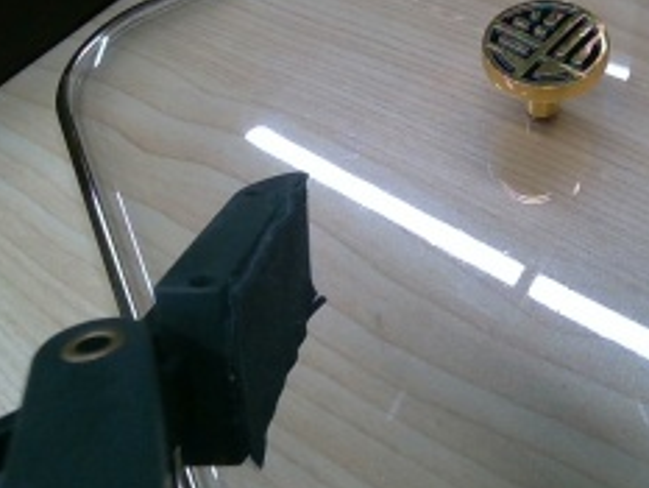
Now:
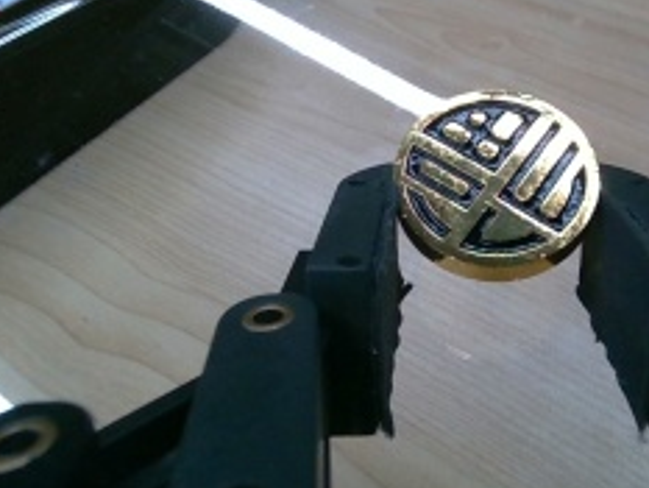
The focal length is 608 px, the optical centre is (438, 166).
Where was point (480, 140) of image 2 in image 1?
moved
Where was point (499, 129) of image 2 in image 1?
moved
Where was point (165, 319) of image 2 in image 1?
[226, 126]
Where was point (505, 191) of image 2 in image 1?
moved
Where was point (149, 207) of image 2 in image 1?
[203, 33]
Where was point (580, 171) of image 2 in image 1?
moved
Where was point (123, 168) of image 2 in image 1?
[176, 2]
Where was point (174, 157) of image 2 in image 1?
out of view
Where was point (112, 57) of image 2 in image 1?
out of view
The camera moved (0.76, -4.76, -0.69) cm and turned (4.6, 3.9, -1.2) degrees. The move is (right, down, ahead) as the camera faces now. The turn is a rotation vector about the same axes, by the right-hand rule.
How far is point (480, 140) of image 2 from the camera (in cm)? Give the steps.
Match in image 1: it moved, so can't triangulate
Depth by eye ~ 8.4 cm
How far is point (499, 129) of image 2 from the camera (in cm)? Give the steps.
Match in image 1: it moved, so can't triangulate
Depth by eye ~ 8.5 cm
